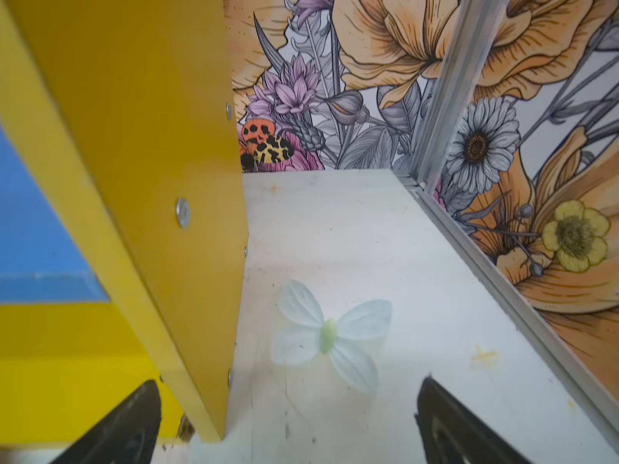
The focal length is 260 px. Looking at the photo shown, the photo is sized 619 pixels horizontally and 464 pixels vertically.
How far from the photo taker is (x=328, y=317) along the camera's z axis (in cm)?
22.9

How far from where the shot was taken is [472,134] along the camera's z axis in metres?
0.40

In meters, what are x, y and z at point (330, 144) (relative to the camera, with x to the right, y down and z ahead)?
(0.033, -0.138, 0.456)

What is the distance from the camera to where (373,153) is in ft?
1.57

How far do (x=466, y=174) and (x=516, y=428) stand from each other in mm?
324

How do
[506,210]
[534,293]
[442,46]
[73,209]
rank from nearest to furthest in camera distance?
[73,209]
[534,293]
[506,210]
[442,46]

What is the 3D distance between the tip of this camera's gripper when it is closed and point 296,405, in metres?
0.10

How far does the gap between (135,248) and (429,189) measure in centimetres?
48.5

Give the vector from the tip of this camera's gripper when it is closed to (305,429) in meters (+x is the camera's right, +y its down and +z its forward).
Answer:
(0.006, 0.065, 0.071)

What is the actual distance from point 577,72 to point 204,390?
15.91 inches

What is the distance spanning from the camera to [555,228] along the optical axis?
0.964 feet

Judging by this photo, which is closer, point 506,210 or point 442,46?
point 506,210

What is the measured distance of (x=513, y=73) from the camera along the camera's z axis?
1.116ft

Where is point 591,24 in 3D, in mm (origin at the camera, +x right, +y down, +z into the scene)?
(251, -174, 268)

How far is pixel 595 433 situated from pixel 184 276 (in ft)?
0.89

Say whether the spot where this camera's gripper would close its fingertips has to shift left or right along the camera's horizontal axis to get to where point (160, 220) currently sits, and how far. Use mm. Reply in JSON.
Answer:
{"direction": "left", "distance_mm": 41}

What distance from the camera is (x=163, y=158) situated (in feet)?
0.29

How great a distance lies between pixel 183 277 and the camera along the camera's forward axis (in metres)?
0.10

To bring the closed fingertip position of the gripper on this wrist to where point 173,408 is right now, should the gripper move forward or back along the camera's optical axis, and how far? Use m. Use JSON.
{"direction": "forward", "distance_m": 0.064}

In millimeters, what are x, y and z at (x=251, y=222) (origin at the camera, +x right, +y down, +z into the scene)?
(-76, -10, 327)

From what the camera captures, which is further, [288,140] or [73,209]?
[288,140]

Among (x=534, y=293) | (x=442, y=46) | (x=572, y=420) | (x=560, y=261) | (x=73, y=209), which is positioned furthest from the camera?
(x=442, y=46)

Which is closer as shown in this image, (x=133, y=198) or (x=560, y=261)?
(x=133, y=198)

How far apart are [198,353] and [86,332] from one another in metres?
0.15

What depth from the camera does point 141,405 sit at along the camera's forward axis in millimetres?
73

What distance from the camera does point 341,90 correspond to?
0.41 metres

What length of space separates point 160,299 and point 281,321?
0.15 meters
